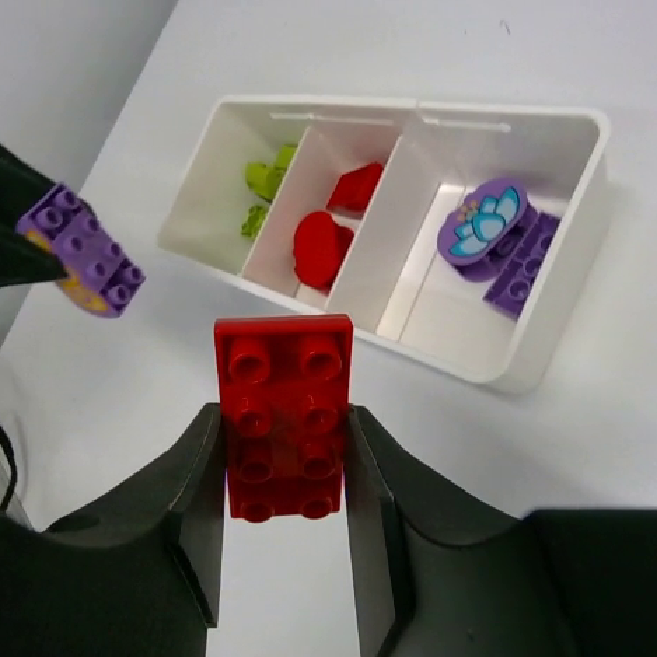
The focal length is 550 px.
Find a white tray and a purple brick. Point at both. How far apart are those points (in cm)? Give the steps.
White tray: pixel (409, 304), depth ≈ 39.2 cm
Purple brick: pixel (509, 290), depth ≈ 32.9 cm
Gap in the image plane ≈ 4.7 cm
Depth gap = 39.2 - 32.9 = 6.3 cm
Distance = sqrt(gap in the image plane^2 + depth gap^2) = sqrt(4.7^2 + 6.3^2) = 7.9 cm
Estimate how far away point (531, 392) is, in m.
0.327
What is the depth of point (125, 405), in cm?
56.8
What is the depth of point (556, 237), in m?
0.253
